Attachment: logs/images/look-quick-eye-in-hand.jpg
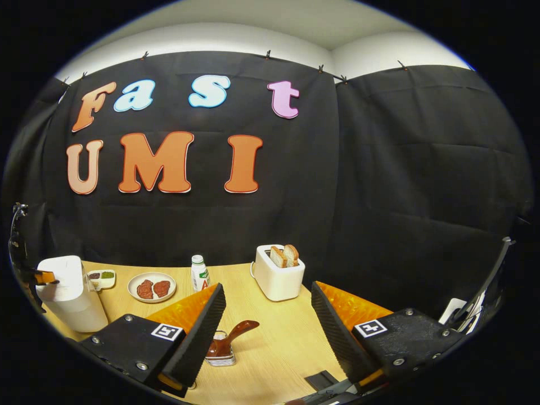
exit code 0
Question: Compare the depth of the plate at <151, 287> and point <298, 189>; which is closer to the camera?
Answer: The plate at <151, 287> sits closer.

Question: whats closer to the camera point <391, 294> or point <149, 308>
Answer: The closer one is point <149, 308>.

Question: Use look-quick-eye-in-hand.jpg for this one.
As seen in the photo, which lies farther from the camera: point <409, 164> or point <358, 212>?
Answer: The more distant is point <358, 212>.

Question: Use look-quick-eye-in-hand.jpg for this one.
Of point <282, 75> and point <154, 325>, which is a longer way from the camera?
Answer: That's point <282, 75>.

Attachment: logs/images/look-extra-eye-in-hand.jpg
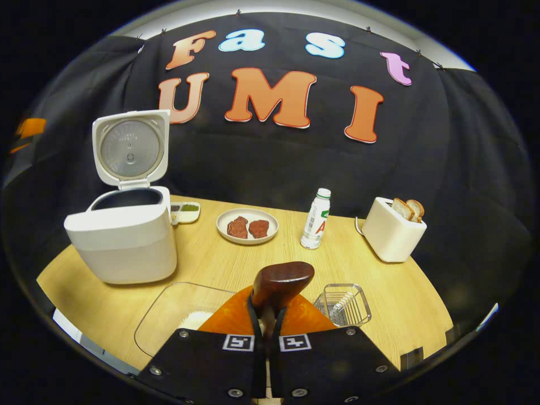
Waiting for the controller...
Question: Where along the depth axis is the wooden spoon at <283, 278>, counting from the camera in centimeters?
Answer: About 8.2 cm.

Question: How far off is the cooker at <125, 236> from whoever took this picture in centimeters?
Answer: Around 22.4 cm.

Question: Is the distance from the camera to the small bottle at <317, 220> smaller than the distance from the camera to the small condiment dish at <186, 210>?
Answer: yes

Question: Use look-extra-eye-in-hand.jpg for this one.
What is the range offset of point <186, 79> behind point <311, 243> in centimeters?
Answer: Roughly 11.1 cm farther from the camera.

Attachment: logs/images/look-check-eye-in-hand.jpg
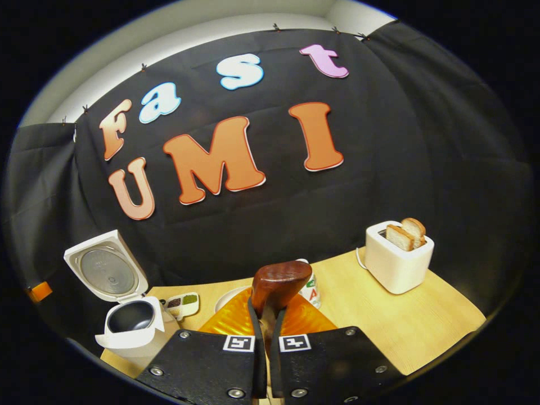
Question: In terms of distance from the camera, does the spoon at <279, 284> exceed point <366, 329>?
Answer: no

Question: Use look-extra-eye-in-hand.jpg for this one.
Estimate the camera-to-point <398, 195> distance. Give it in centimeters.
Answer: Close to 75.6 cm.

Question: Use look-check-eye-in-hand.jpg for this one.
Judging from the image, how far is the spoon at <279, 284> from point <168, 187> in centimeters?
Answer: Around 74.4 cm.

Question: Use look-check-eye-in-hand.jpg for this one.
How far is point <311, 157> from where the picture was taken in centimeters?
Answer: 64.7 cm or so.

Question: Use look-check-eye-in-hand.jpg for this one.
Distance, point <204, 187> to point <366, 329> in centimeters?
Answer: That's roughly 74.6 cm.

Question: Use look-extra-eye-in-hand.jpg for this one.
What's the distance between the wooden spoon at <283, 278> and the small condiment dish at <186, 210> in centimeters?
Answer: Roughly 65.4 cm in a straight line.

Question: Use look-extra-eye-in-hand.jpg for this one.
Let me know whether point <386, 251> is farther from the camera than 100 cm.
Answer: no

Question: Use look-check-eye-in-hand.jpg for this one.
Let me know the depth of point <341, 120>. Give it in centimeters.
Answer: About 60.8 cm from the camera.

